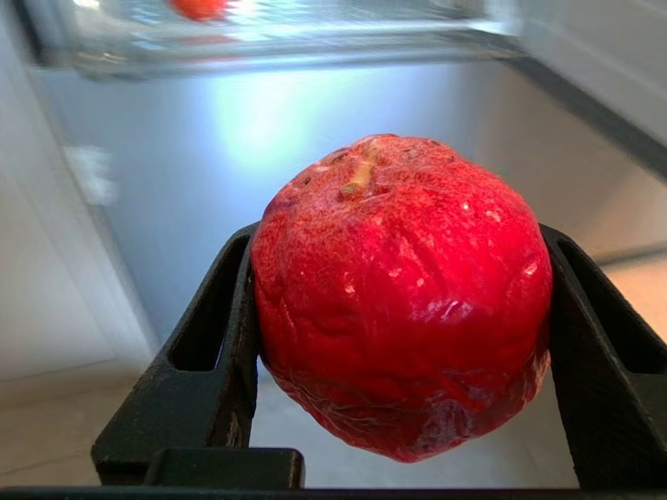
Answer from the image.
Please compute the straight-line distance between pixel (293, 435) and pixel (159, 125).
A) 151.9 centimeters
B) 35.7 centimeters
C) 73.6 centimeters
D) 17.3 centimeters
C)
Measure pixel (32, 330) to pixel (324, 142), straight line.
A) 35.0 centimeters
B) 69.1 centimeters
B)
How far is pixel (324, 142) from where the picture was taken?
A) 39.5 centimeters
B) 23.2 centimeters
C) 67.4 centimeters
C)
Pixel (135, 369) and pixel (115, 142): distance?
A) 63.5 centimeters
B) 128.0 centimeters
A)
